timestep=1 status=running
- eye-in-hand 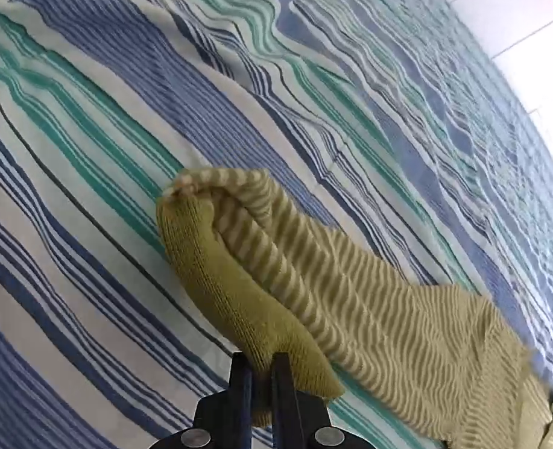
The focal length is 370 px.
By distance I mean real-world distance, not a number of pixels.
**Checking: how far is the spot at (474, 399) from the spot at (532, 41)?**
roughly 2.039 m

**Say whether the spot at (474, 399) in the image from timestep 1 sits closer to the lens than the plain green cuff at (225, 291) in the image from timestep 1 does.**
no

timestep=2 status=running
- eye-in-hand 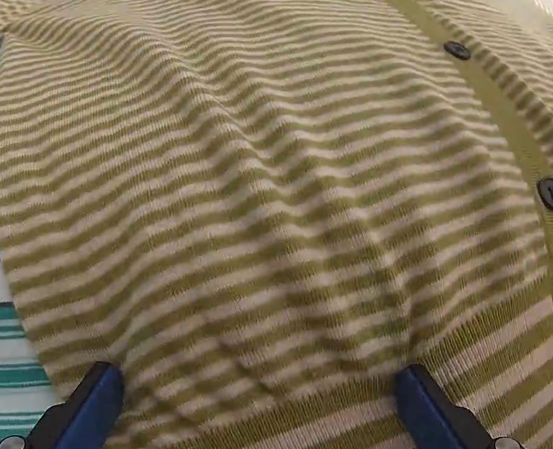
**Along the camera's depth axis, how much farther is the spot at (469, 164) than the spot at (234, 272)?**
roughly 0.024 m

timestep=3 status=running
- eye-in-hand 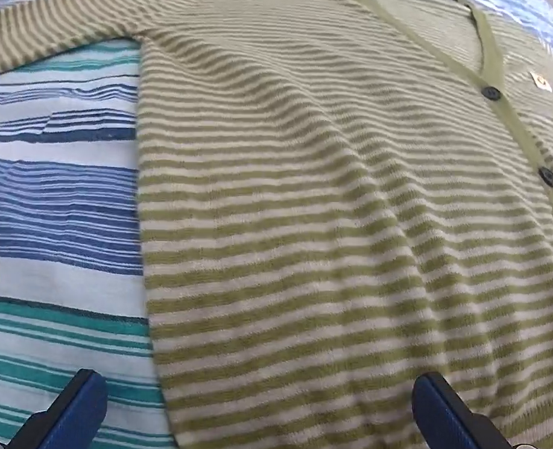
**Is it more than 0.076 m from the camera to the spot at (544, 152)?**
yes

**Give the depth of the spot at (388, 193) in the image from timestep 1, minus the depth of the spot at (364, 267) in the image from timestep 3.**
0.177 m

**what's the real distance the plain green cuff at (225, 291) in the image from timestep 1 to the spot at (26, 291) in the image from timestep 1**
roughly 0.080 m

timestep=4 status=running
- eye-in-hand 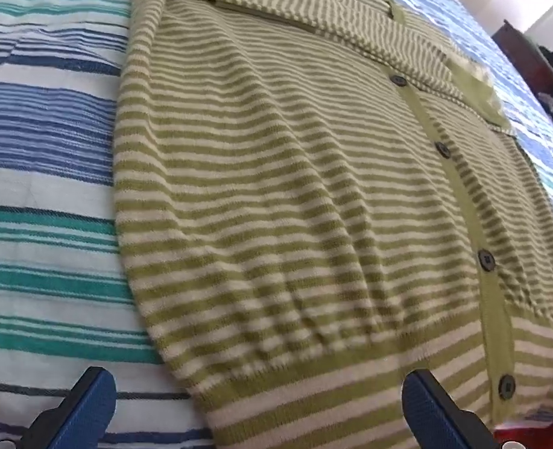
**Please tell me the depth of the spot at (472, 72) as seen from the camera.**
roughly 0.462 m

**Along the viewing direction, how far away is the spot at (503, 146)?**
roughly 0.381 m

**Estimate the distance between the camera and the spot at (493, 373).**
roughly 0.181 m

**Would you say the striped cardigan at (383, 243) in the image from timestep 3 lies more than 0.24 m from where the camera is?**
no

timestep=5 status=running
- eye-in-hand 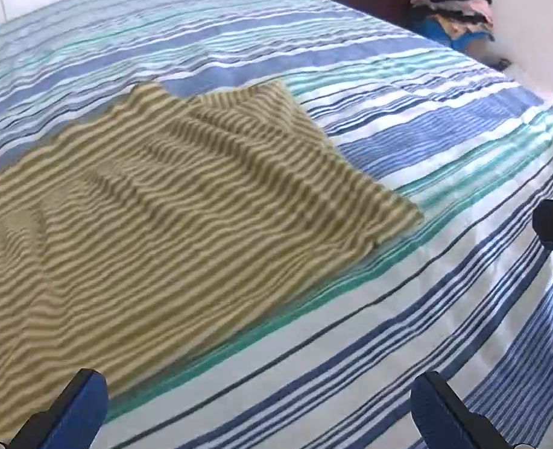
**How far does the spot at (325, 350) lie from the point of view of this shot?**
roughly 0.162 m

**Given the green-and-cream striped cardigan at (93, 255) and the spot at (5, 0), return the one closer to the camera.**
the green-and-cream striped cardigan at (93, 255)

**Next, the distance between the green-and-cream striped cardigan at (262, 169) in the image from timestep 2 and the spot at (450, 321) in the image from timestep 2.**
roughly 0.069 m

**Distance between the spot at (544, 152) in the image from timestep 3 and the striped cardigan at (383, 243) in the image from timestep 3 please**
roughly 0.160 m

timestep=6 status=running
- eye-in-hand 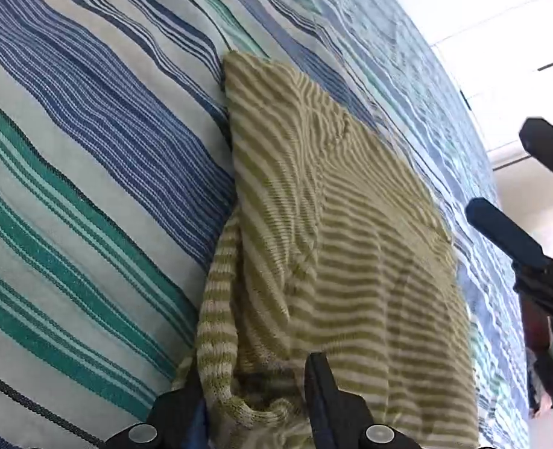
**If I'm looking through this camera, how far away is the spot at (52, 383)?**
roughly 0.079 m

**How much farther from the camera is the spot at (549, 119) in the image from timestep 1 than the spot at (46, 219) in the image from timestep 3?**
1.524 m

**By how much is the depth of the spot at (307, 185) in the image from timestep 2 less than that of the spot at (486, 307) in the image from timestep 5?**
0.076 m

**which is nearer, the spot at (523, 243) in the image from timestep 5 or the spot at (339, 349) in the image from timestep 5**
the spot at (339, 349) in the image from timestep 5

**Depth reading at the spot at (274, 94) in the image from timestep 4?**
roughly 0.192 m

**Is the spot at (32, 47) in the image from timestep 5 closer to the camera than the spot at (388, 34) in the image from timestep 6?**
yes

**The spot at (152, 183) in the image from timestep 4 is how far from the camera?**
roughly 0.120 m

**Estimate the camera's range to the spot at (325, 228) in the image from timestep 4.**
roughly 0.149 m

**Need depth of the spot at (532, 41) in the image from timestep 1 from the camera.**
roughly 1.455 m

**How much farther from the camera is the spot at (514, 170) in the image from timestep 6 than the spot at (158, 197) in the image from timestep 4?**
2.233 m

